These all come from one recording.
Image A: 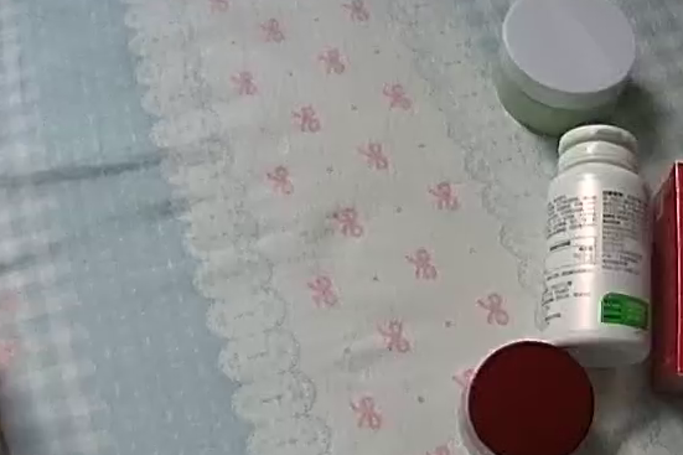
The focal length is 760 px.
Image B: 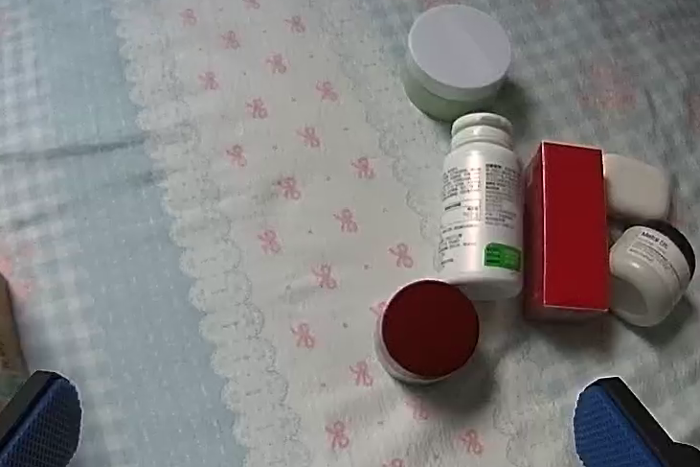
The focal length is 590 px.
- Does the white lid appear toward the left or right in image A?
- Right
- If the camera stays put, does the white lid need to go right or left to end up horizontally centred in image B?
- Left
